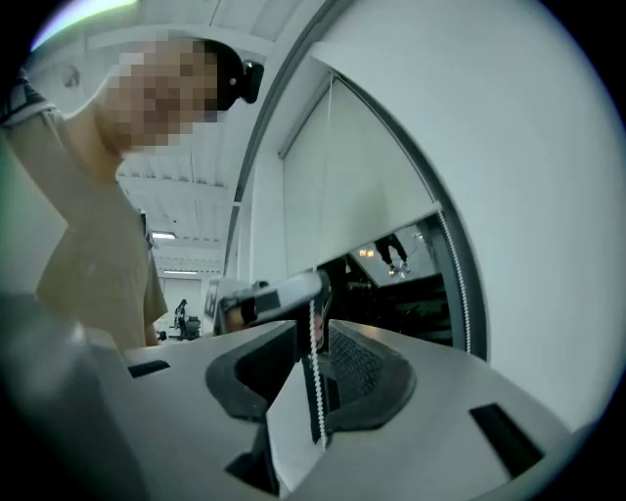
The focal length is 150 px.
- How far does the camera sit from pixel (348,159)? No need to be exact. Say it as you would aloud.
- fifty-four centimetres
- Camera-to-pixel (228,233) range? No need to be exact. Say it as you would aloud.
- two hundred fifty-three centimetres
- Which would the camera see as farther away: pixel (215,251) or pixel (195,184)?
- pixel (215,251)
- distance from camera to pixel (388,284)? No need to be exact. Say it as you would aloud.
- one hundred four centimetres
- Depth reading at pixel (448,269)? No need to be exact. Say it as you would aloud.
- twenty-eight centimetres
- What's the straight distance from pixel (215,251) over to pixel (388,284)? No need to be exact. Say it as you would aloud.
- three hundred ninety-two centimetres
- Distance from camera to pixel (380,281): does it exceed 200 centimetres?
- no
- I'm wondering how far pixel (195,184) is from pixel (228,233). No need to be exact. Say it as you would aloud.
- one hundred twelve centimetres
